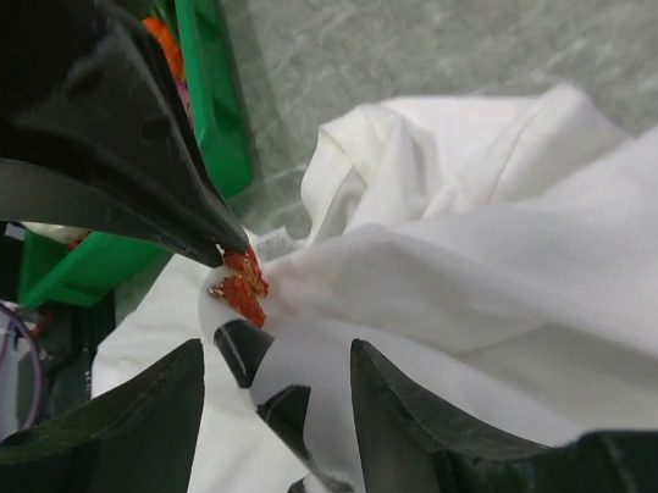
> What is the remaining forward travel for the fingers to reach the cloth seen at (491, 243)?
Approximately 6.2 centimeters.
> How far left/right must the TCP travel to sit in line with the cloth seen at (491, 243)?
Estimate: 8.7 centimeters to the right.
